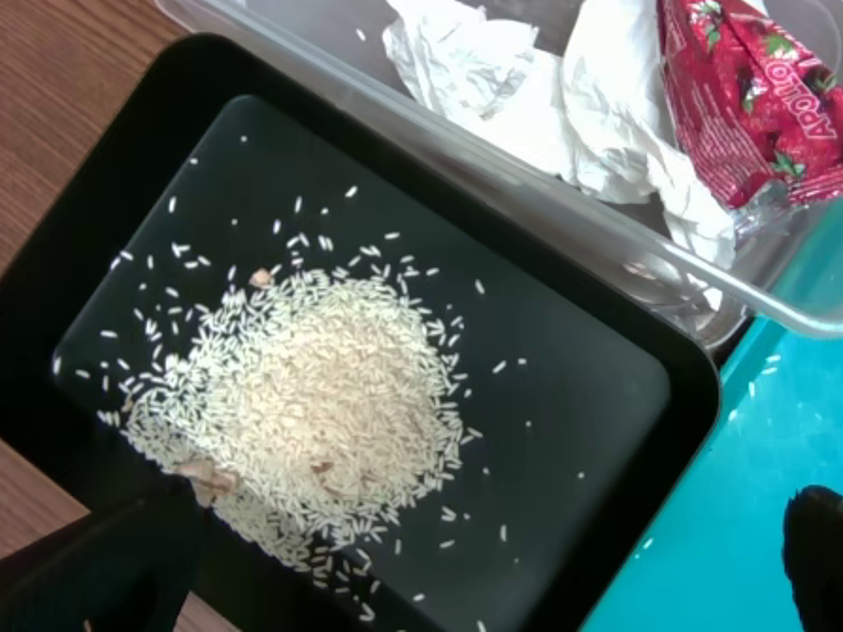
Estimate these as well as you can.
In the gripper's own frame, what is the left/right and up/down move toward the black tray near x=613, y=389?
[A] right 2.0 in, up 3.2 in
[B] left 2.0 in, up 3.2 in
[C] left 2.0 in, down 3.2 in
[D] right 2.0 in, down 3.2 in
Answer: [D]
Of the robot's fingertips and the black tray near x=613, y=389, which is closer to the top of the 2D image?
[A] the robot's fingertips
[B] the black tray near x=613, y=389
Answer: [B]
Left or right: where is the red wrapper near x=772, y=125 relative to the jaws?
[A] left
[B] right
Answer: [B]
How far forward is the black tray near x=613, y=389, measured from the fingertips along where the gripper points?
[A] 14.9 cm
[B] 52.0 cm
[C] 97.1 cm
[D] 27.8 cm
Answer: [A]
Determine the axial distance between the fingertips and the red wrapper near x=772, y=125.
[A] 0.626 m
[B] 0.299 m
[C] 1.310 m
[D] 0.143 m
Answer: [D]
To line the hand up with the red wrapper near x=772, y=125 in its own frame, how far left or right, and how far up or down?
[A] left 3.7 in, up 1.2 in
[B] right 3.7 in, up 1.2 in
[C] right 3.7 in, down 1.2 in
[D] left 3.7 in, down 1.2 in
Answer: [B]
